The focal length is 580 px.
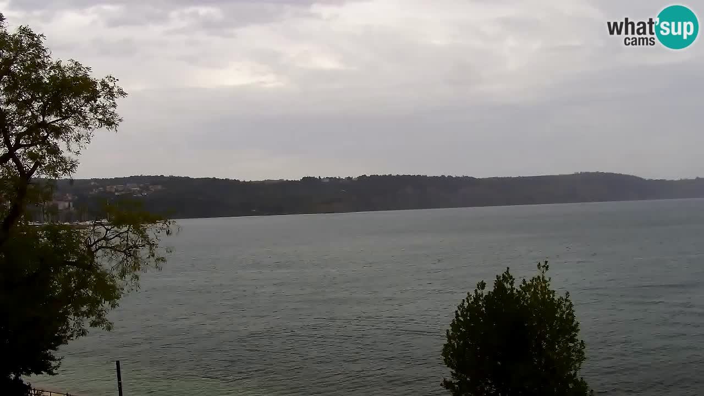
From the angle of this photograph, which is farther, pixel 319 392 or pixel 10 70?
pixel 319 392

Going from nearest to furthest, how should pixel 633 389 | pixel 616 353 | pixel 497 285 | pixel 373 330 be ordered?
pixel 497 285 → pixel 633 389 → pixel 616 353 → pixel 373 330

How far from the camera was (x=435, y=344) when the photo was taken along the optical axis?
50.2 m

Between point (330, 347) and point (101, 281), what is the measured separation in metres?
31.8

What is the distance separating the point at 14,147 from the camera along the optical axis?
2072cm

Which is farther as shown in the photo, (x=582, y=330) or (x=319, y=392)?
(x=582, y=330)

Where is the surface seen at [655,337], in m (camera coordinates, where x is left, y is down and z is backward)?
(-26.87, 12.40, -51.00)

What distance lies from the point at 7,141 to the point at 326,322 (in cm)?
4495

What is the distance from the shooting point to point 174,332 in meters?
60.0

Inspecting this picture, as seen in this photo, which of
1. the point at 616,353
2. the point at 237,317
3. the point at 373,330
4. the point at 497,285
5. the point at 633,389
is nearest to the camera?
the point at 497,285

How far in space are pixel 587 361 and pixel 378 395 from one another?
710 inches

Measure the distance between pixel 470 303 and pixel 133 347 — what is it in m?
41.6

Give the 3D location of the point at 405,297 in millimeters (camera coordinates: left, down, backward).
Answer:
(-7005, 13103, -76000)

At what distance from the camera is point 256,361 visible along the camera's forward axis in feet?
156

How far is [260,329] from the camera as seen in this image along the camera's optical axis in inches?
2340

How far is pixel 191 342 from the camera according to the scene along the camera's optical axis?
55.0m

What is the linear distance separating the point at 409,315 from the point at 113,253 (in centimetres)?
4523

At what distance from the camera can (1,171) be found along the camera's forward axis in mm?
20594

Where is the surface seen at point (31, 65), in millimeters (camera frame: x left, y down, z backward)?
(11649, -4830, -20938)

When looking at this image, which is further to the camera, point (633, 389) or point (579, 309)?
point (579, 309)

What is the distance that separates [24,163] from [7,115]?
178 cm

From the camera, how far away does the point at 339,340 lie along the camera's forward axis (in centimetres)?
5325

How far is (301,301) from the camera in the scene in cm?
7575
